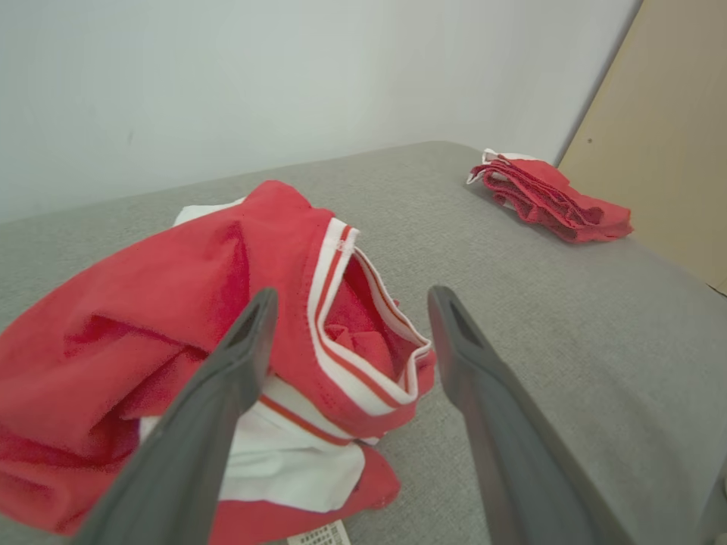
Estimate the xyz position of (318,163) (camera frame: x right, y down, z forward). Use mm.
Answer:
(-56, -138, 468)

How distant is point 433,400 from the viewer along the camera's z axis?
0.730 ft

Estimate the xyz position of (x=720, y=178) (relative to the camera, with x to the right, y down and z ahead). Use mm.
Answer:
(915, -242, 940)

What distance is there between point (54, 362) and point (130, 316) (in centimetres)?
4.0

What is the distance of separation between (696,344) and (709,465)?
0.132 metres

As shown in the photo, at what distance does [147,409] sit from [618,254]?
46.6 centimetres

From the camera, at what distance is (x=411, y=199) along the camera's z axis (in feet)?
1.334

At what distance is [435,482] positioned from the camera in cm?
19.0

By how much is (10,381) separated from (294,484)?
120mm

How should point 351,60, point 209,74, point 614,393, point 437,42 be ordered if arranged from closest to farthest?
point 614,393 < point 209,74 < point 351,60 < point 437,42

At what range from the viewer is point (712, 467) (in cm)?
24.7

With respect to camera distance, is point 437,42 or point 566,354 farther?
point 437,42

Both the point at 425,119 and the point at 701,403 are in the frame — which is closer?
the point at 701,403

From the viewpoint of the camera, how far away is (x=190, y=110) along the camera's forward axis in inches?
18.93

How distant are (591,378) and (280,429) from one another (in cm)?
24.2

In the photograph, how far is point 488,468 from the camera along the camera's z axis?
0.227ft

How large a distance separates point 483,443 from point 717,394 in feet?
1.175

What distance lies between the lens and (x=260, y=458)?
138 mm

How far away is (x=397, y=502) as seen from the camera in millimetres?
178

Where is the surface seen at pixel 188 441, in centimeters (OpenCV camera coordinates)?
(-3.0, 2.9, 6.1)

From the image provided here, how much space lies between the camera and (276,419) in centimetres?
14.3

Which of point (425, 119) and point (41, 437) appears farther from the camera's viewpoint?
point (425, 119)

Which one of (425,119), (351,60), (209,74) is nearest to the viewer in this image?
(209,74)
